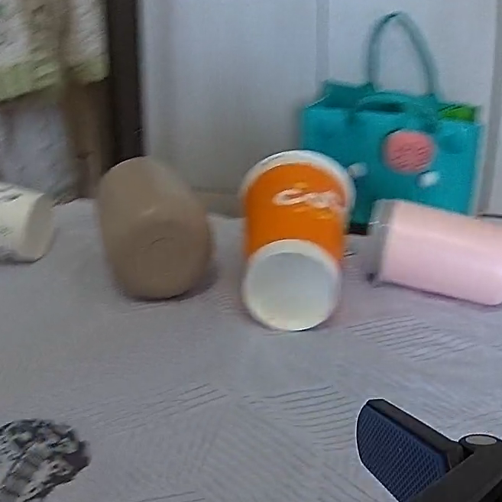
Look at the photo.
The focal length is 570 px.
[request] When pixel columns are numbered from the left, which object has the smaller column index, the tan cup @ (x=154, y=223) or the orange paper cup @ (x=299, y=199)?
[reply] the tan cup
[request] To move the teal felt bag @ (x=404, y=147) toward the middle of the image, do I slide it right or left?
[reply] left
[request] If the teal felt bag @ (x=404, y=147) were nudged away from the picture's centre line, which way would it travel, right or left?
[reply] right
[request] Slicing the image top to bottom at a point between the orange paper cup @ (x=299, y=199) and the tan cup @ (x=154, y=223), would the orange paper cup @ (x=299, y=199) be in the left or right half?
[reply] right
